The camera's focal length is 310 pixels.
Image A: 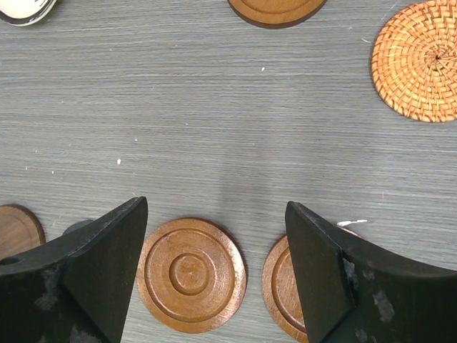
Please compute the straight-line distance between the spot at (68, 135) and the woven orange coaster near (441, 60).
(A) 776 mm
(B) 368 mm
(B) 368 mm
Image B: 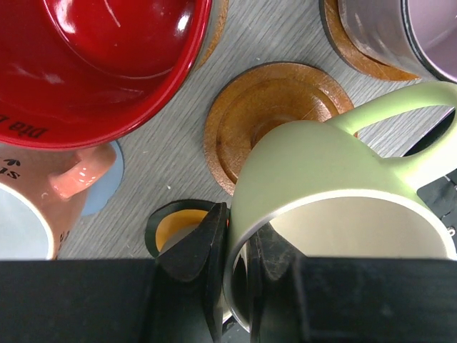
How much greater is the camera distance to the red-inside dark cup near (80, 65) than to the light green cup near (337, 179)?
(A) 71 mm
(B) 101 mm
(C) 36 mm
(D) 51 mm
(A) 71 mm
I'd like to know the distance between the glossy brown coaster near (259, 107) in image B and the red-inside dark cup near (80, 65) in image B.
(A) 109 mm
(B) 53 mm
(A) 109 mm
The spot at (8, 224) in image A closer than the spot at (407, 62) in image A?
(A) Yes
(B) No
(B) No
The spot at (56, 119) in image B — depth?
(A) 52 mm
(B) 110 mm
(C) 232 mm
(B) 110 mm
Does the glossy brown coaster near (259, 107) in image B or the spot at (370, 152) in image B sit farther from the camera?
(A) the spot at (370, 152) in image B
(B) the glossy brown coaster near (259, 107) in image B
(B) the glossy brown coaster near (259, 107) in image B
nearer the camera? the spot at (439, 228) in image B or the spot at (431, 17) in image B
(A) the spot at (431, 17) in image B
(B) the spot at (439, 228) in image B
(B) the spot at (439, 228) in image B
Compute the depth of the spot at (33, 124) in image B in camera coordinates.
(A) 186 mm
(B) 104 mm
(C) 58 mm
(B) 104 mm
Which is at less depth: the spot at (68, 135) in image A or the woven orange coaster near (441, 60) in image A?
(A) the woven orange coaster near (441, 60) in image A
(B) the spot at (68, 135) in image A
(A) the woven orange coaster near (441, 60) in image A
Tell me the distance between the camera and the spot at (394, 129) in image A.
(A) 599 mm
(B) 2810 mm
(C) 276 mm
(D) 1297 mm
(C) 276 mm
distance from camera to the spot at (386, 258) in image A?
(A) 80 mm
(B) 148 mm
(A) 80 mm
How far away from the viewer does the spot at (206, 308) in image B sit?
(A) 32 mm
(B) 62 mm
(B) 62 mm
